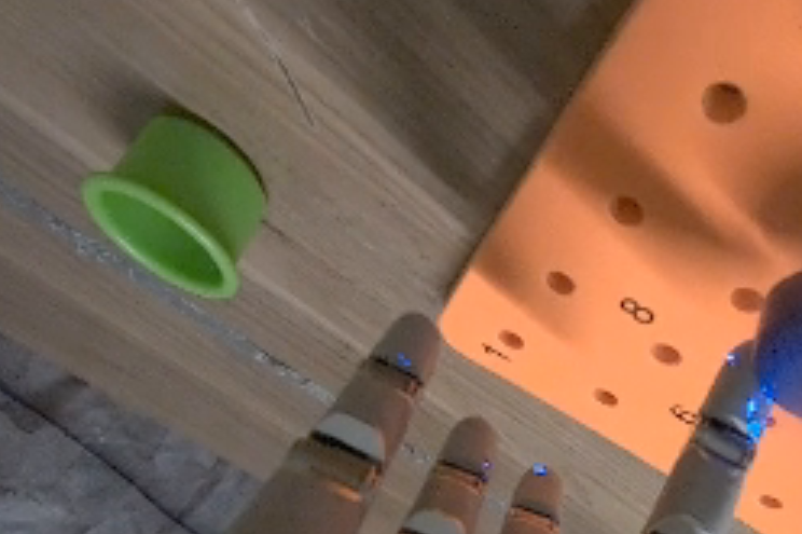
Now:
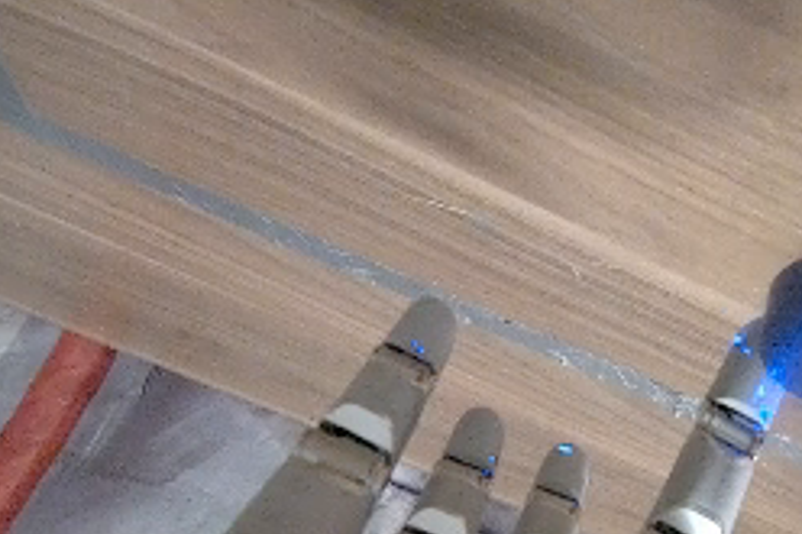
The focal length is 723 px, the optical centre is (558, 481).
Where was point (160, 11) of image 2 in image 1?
out of view
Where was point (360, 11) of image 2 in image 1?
out of view
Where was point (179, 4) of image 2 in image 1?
out of view
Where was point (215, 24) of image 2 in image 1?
out of view
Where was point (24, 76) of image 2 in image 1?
out of view
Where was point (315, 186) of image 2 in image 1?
out of view
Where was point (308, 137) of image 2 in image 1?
out of view
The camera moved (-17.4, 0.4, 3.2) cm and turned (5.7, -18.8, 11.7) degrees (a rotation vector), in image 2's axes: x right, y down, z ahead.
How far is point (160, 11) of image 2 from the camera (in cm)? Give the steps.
In image 1: out of view, so can't triangulate
Depth by eye ≈ 23.8 cm
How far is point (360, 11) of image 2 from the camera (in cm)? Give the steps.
In image 1: out of view, so can't triangulate
Depth by eye ≈ 21.6 cm
